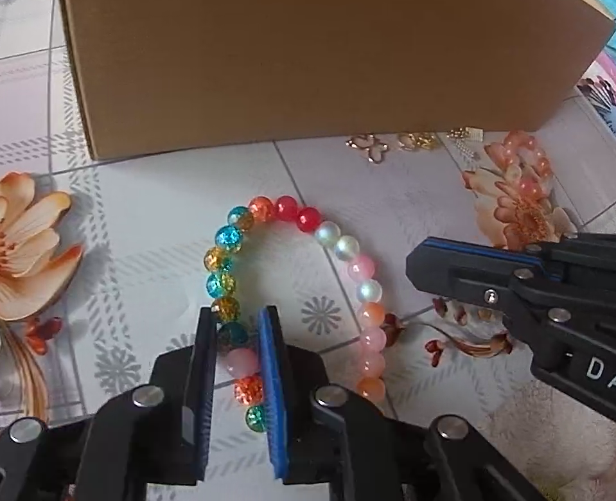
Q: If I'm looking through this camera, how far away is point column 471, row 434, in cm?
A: 7.1
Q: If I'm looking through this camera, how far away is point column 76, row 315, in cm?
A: 11.4
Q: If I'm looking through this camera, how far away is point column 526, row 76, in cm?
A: 18.6
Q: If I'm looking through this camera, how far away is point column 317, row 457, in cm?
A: 7.1
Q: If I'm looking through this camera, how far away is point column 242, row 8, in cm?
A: 10.3
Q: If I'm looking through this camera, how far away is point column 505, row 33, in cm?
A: 14.9
